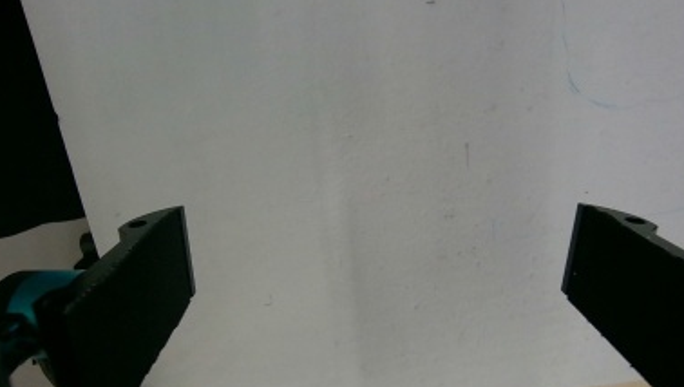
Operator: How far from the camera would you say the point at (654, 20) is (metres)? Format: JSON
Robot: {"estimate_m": 0.229}
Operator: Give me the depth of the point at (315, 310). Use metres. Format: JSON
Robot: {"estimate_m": 0.256}
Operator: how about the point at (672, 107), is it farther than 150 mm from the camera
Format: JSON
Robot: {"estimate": true}
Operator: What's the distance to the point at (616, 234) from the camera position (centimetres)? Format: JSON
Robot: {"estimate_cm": 8.2}
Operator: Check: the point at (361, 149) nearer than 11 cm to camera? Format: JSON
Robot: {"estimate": false}
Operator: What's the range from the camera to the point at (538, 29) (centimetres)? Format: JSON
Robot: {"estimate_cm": 22.7}
